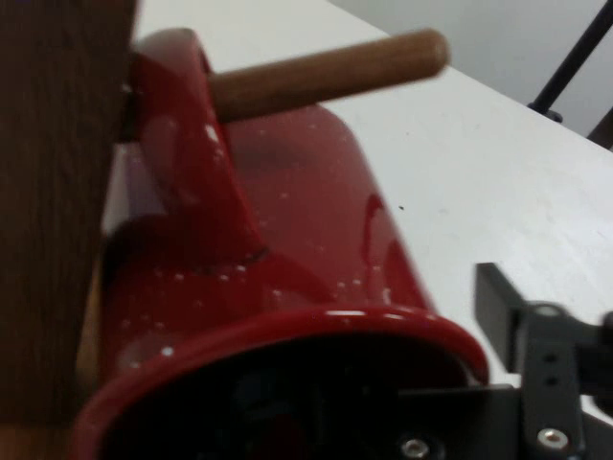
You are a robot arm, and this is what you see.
From the image, estimate how long the low wooden peg at 326,77 really is.
A) 25 millimeters
B) 46 millimeters
-> B)
